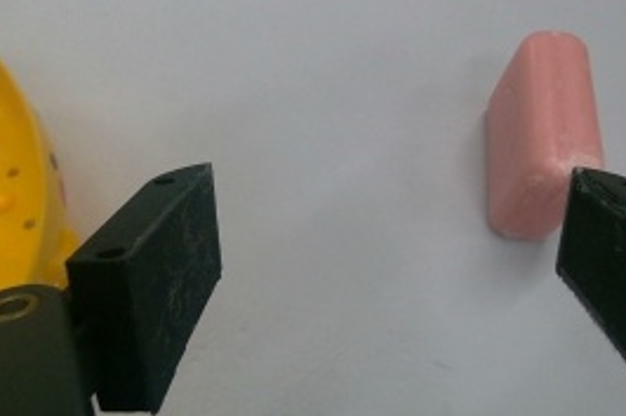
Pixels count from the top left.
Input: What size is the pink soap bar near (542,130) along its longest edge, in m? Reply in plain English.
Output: In real life, the pink soap bar near (542,130) is about 0.083 meters long.
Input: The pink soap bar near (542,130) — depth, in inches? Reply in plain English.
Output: Looking through the camera, the pink soap bar near (542,130) is about 7.5 inches away.
